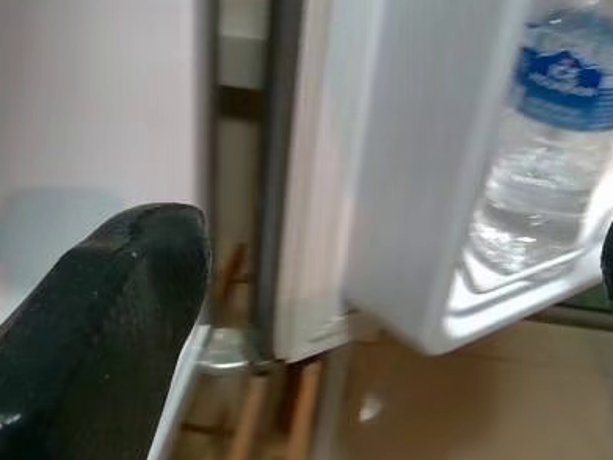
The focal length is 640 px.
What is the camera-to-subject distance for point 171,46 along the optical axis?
0.268 m

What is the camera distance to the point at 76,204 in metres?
0.323

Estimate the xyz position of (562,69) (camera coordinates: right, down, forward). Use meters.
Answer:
(0.120, -0.075, 0.290)

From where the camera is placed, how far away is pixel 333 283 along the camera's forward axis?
34.8cm

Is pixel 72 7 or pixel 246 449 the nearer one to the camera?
pixel 72 7

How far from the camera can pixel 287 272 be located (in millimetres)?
340

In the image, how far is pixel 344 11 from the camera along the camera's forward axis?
25.8 centimetres

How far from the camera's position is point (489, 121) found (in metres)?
0.248

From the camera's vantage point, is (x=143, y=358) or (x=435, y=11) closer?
(x=143, y=358)

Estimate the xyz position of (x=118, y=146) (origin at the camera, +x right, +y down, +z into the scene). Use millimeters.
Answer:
(-87, -39, 301)

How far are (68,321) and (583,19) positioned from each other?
285 millimetres

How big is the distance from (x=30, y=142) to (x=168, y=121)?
0.222ft

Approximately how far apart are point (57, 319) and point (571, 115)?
0.285m

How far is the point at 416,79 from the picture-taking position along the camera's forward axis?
0.264 meters

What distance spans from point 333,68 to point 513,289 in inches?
6.41

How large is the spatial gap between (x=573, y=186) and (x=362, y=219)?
0.376ft

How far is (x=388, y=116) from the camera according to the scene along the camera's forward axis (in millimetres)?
283

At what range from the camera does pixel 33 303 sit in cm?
7.0

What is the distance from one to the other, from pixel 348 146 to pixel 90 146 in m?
0.120

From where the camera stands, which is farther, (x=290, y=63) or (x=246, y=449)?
(x=246, y=449)

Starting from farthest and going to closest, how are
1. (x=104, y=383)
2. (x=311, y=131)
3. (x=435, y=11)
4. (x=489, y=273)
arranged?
(x=489, y=273), (x=311, y=131), (x=435, y=11), (x=104, y=383)

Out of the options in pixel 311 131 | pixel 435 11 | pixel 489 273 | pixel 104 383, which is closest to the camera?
pixel 104 383

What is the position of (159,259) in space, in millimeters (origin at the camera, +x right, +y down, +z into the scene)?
(-18, 4, 83)
